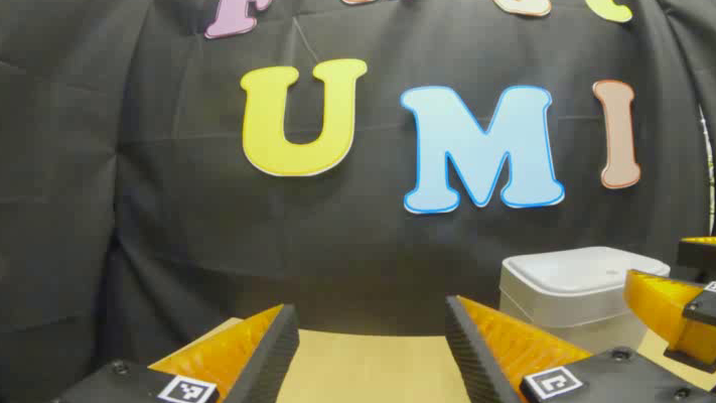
From this vantage point, how far off is the spot at pixel (611,83), in centimeters? A rough figure will do.
approx. 61 cm
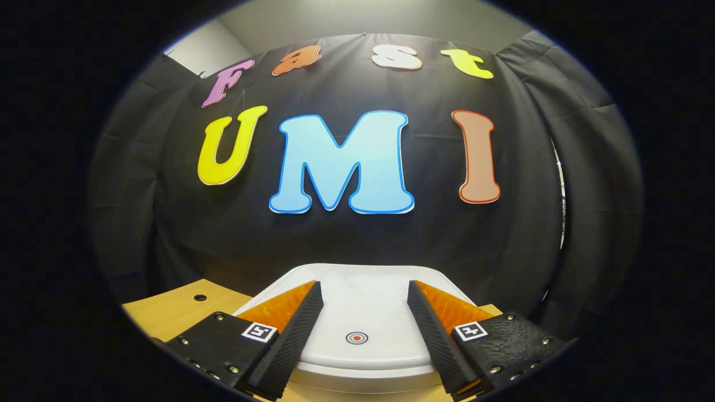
From this vantage point, how far off is the spot at pixel (388,115), in centimeters? A rough figure will do.
approx. 43 cm
